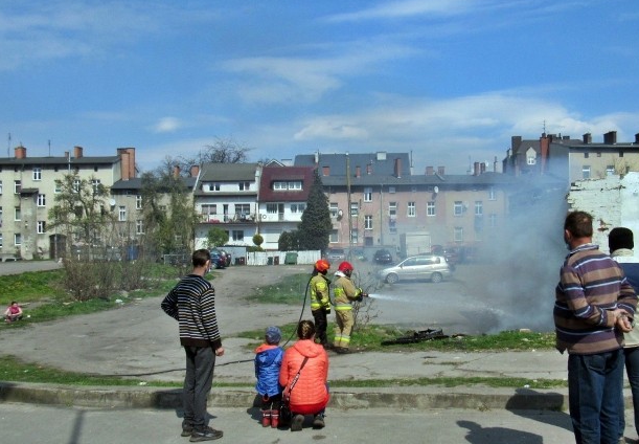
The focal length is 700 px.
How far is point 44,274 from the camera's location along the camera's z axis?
33393 millimetres

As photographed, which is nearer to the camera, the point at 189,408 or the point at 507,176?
the point at 189,408

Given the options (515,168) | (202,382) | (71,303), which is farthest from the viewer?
(515,168)

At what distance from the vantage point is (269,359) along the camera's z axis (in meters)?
7.16

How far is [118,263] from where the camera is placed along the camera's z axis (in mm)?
26138

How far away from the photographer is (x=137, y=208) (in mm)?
76962

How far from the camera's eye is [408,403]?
756 centimetres

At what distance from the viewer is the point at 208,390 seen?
675 centimetres

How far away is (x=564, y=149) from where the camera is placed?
63.0m

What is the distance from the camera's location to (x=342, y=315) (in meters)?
11.1

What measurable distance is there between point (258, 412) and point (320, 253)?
60.2 m

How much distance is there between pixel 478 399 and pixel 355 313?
4365mm

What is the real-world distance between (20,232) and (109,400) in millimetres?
77773

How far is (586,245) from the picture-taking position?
494cm

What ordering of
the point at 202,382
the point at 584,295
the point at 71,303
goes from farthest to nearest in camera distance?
the point at 71,303 → the point at 202,382 → the point at 584,295

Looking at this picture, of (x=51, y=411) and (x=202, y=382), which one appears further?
(x=51, y=411)

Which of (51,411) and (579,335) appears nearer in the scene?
(579,335)

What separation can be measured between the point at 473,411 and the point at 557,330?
2560mm

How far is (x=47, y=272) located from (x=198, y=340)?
30.2 m

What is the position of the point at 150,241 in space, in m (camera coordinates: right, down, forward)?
(-7.04, 0.80, 29.25)

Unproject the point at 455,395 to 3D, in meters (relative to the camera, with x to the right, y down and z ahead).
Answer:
(1.45, 1.85, 7.44)

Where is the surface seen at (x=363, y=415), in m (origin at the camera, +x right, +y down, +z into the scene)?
(0.47, 2.04, 7.42)

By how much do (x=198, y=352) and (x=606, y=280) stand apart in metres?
3.82
